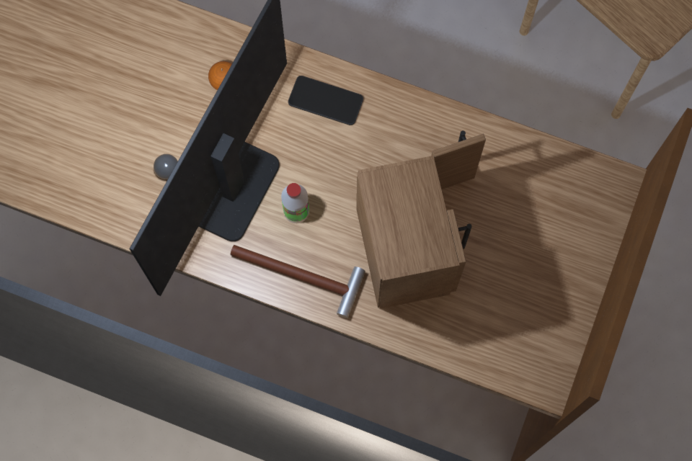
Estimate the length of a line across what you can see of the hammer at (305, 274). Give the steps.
True size: about 28.8 cm
Edge pixels: (232, 247), (356, 294)
Apparent size = sqrt((356 - 232)^2 + (294 - 247)^2) = 133 px
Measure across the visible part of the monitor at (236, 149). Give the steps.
True size: about 59.4 cm
Edge pixels: (157, 294), (286, 61)
Apparent size = sqrt((286 - 157)^2 + (294 - 61)^2) = 266 px
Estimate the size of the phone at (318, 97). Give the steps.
True size: about 15.7 cm
Edge pixels: (292, 89), (358, 110)
Apparent size = sqrt((358 - 292)^2 + (110 - 89)^2) = 69 px
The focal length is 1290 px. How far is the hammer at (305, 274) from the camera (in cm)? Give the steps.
Depth = focal length * true size / apparent size = 1290 * 28.8 / 133 = 279.3 cm
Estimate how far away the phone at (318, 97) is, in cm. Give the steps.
Depth = focal length * true size / apparent size = 1290 * 15.7 / 69 = 293.5 cm
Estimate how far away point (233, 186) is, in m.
2.773
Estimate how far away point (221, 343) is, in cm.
366.5
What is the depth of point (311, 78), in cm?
292.2
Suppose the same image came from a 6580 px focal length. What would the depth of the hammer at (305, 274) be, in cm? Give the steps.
Depth = focal length * true size / apparent size = 6580 * 28.8 / 133 = 1424.8 cm
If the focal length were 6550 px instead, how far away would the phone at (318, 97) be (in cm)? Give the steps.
Depth = focal length * true size / apparent size = 6550 * 15.7 / 69 = 1490.4 cm
